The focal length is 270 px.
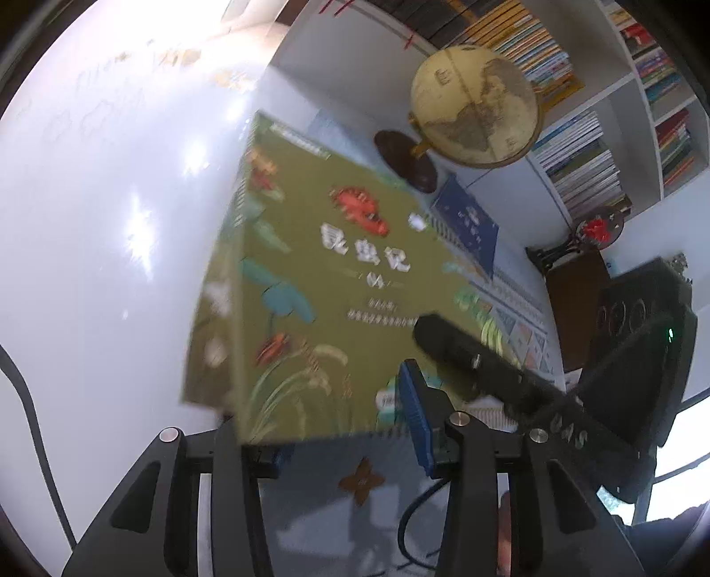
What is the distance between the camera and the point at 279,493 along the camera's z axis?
0.472ft

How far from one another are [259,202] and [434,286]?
0.119 meters

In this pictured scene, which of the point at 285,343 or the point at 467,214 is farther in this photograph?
the point at 467,214

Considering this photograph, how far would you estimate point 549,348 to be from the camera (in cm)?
55.8

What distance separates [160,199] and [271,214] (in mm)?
129

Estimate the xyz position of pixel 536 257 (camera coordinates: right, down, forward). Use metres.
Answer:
(0.574, -0.120, 0.702)

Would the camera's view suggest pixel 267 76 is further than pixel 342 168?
Yes

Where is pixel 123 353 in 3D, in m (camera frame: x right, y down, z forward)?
(-0.142, 0.036, 0.122)

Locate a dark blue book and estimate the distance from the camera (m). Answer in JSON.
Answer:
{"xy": [469, 225], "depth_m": 0.466}

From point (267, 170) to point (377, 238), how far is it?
0.080 m

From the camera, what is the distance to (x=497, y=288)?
0.448 m

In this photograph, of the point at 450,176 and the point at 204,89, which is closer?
the point at 204,89

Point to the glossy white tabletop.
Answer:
[111,221]

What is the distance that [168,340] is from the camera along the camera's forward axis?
0.144 meters

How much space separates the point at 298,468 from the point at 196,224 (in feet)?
0.643

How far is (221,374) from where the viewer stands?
0.105m

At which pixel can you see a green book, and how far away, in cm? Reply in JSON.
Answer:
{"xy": [309, 266], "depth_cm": 12.5}

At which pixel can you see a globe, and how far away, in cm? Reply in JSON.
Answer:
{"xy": [475, 106], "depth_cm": 24.2}

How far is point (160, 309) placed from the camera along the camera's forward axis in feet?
0.483

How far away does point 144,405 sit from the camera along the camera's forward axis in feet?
0.392

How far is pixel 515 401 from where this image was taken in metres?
0.085
